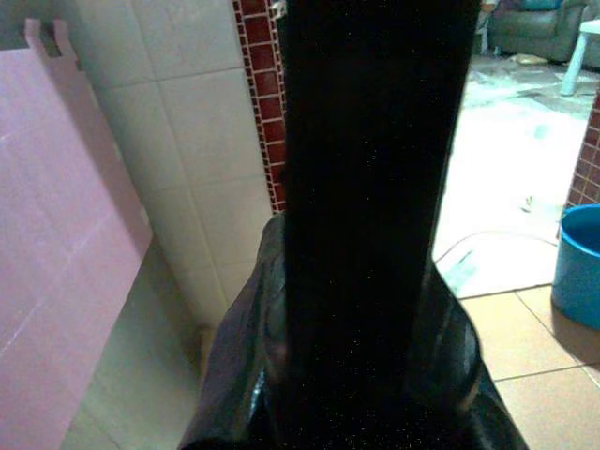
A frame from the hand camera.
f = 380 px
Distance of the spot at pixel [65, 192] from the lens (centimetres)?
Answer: Estimated at 53.2 centimetres.
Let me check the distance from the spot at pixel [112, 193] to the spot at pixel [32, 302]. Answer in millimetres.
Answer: I'd say 294 millimetres.
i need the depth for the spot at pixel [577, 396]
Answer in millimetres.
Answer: Approximately 887 millimetres.
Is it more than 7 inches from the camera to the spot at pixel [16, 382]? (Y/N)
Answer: Y
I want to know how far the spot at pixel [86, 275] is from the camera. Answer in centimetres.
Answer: It's 54.1 centimetres away.
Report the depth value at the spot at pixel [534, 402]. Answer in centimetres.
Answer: The spot at pixel [534, 402] sits about 88.8 centimetres away.
